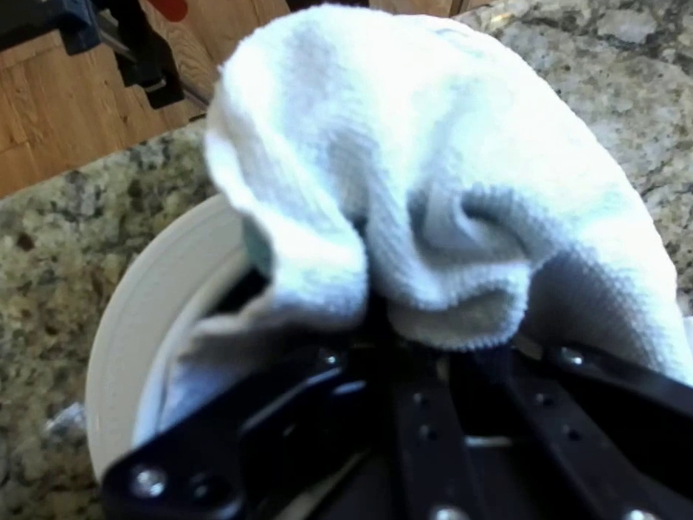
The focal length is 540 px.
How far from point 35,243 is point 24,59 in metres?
1.13

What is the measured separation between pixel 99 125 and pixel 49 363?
102.8cm

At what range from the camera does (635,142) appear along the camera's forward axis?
0.657ft

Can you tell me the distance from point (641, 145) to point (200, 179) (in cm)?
16.3

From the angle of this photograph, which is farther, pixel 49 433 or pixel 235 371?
pixel 49 433

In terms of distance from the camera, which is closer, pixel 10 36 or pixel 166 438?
pixel 166 438

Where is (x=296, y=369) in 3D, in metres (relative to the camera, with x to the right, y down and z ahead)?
(-0.011, 0.023, 0.114)

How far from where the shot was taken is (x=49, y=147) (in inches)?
44.05

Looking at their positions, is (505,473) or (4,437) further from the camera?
(4,437)

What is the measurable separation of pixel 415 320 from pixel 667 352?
0.05 metres

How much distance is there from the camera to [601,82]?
0.654 feet

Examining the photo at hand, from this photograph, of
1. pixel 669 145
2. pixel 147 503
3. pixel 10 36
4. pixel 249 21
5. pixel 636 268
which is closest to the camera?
pixel 147 503

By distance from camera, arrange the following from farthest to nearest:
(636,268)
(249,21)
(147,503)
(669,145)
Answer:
(249,21)
(669,145)
(636,268)
(147,503)

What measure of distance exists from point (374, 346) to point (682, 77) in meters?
0.15

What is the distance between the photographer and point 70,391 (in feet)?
0.72

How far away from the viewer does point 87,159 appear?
111.3 cm

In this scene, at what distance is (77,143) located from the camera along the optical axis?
1.11m

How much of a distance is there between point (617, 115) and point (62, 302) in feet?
0.74

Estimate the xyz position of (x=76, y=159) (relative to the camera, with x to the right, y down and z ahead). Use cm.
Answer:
(-57.4, -21.4, 111.6)

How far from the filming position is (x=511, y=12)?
0.20 metres

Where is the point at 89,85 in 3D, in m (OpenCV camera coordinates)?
(-0.540, -0.367, 1.105)

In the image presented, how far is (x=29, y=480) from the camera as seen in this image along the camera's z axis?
0.22m

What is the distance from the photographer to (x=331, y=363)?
11.8 cm
